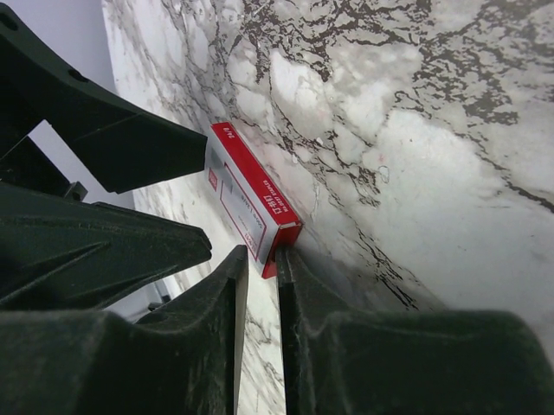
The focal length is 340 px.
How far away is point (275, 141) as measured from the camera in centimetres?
13.9

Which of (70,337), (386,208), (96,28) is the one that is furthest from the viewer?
(96,28)

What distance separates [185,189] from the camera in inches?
10.74

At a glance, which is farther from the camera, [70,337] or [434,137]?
[434,137]

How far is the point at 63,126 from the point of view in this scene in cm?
16.8

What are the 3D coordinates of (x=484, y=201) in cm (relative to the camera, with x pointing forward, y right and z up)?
(7.3, 4.5, 0.2)

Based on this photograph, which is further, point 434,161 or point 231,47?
point 231,47

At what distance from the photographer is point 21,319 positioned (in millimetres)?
34

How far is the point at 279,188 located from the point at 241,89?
0.161 ft

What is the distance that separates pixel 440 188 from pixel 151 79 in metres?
0.26

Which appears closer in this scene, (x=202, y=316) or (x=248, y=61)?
(x=202, y=316)

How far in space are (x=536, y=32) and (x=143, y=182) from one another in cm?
18.1

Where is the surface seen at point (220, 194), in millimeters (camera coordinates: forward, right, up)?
(177, -30, 7)

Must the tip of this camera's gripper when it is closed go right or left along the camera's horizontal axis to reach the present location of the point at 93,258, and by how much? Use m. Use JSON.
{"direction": "left", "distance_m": 0.061}

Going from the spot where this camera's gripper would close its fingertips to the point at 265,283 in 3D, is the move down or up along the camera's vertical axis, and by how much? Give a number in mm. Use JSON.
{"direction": "down", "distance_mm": 22}

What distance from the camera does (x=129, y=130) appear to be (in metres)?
0.17

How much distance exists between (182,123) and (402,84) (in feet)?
0.61

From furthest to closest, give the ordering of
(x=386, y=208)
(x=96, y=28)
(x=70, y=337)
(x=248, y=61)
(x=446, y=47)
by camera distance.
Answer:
(x=96, y=28), (x=248, y=61), (x=386, y=208), (x=446, y=47), (x=70, y=337)

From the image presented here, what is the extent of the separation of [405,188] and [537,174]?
3.1cm

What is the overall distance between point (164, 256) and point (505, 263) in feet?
0.35

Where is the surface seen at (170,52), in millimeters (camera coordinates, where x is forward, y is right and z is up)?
(221, -70, 103)

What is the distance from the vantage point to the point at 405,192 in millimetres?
91

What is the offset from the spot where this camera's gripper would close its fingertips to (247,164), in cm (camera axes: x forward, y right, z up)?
(0.5, -0.7, 3.8)

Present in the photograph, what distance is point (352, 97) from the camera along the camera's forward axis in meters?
0.10

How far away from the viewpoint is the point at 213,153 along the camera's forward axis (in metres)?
0.17

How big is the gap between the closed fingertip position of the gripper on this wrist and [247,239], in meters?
0.02

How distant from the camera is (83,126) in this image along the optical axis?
169 millimetres
